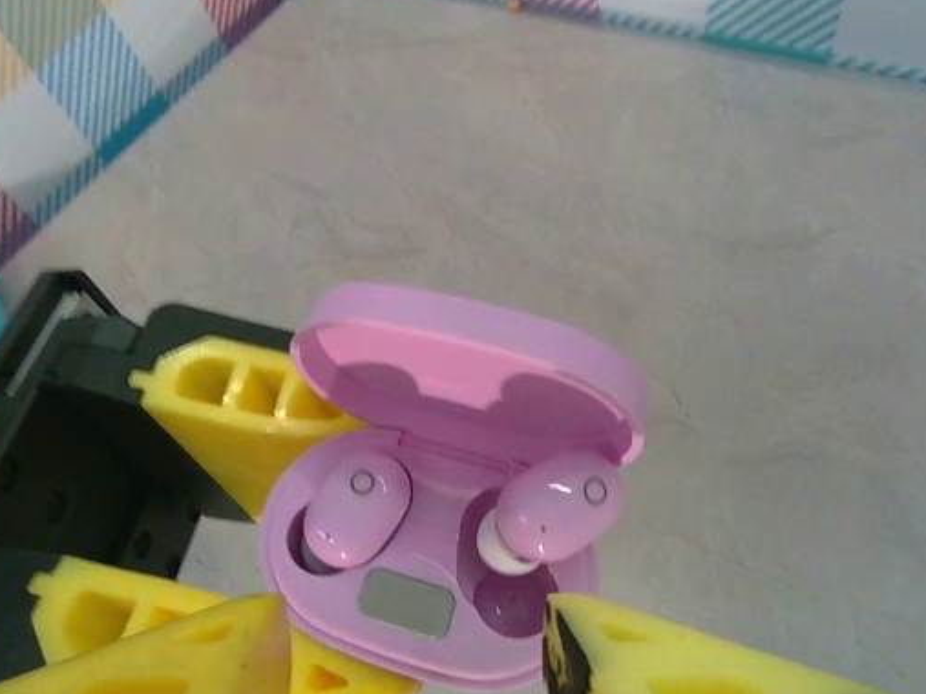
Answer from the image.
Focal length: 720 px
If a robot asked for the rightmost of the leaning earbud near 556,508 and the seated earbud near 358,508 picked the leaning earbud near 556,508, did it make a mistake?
No
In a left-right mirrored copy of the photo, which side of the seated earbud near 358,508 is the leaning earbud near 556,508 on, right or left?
Left
